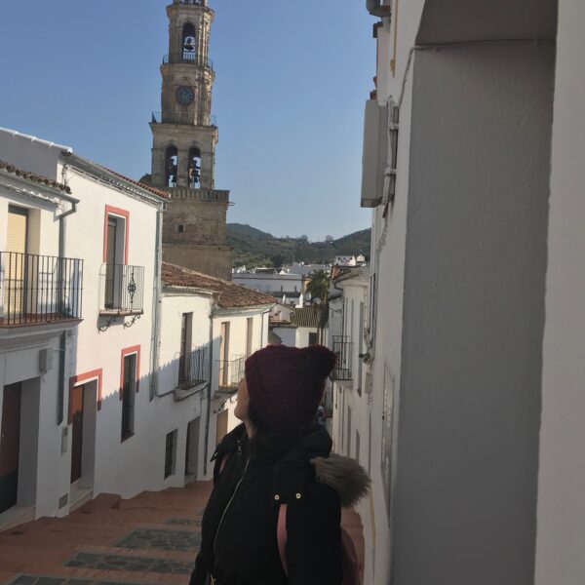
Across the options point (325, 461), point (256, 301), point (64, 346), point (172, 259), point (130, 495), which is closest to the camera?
point (325, 461)

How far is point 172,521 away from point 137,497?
4.02 metres

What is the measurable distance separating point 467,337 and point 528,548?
26.7 inches

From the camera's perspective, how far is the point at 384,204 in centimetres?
323

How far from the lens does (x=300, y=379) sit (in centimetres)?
201

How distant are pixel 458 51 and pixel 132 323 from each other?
1011cm

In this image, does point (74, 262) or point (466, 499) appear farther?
point (74, 262)

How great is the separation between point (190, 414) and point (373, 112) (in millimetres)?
12490

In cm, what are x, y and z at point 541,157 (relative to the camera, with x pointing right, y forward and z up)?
(79, 195, 43)

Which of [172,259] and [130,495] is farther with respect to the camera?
[172,259]

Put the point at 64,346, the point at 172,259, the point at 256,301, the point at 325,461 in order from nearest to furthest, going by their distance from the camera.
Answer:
the point at 325,461 → the point at 64,346 → the point at 256,301 → the point at 172,259

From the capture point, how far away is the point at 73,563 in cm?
539

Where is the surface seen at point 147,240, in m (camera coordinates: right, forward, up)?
(-2.84, 12.00, 1.02)

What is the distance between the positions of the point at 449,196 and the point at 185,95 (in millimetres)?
31019

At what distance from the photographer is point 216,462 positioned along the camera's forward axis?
226cm

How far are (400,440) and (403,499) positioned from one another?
0.65ft

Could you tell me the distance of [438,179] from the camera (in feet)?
6.42

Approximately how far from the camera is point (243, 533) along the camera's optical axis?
1868 millimetres

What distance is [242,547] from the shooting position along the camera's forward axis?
186 cm

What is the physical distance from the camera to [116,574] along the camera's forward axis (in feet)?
16.8

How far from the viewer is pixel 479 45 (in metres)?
1.96

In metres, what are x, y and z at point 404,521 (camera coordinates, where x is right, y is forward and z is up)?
(0.36, 1.96, -0.73)
